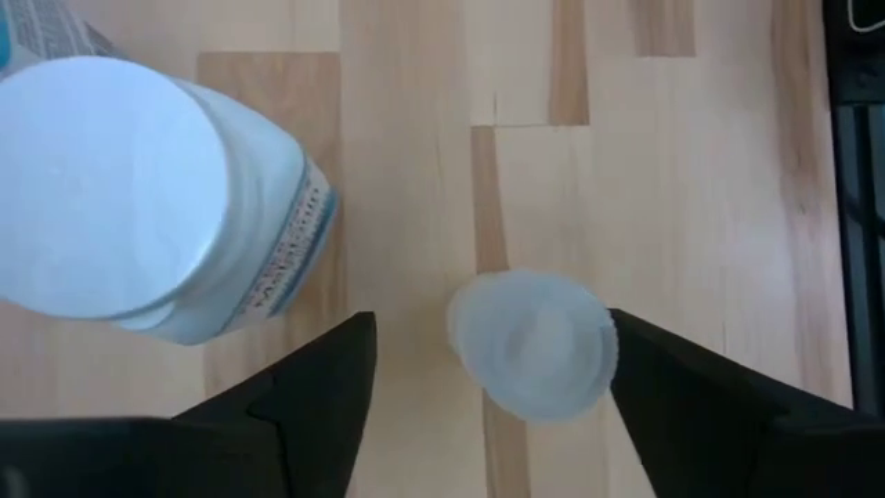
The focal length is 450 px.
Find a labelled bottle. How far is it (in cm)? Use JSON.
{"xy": [145, 201], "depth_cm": 6.4}
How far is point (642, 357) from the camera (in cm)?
8.7
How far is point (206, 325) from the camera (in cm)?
8.4
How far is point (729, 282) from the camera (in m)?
0.16
